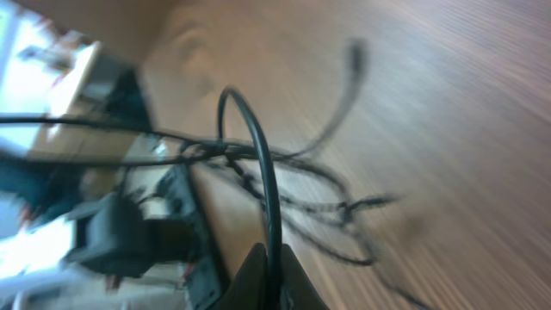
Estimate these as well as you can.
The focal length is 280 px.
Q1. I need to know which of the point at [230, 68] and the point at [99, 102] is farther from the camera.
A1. The point at [99, 102].

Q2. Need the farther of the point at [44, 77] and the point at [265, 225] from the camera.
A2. The point at [44, 77].

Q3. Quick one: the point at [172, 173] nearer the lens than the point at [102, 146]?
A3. Yes.

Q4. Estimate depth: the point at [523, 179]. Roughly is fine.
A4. About 198mm.

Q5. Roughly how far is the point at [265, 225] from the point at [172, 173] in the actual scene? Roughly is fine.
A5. About 208mm.

